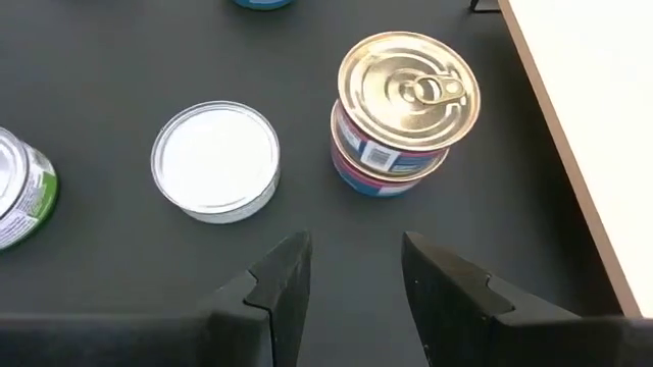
Question: From the gripper's perspective, how far above or below its aim is the gold-topped tin @ column 409, row 92?
(A) 1.5 inches up
(B) 1.5 inches down
Answer: A

Question: How far ahead, along the approach direction, is the gold-topped tin @ column 409, row 92 from the gripper fingers?
(A) 4.3 inches
(B) 2.2 inches
(C) 1.1 inches
(D) 8.5 inches
Answer: A

Question: Where is the gold-topped tin @ column 409, row 92 left-right relative to the gripper fingers, and how far?
(A) 1.5 inches right
(B) 1.5 inches left
Answer: A

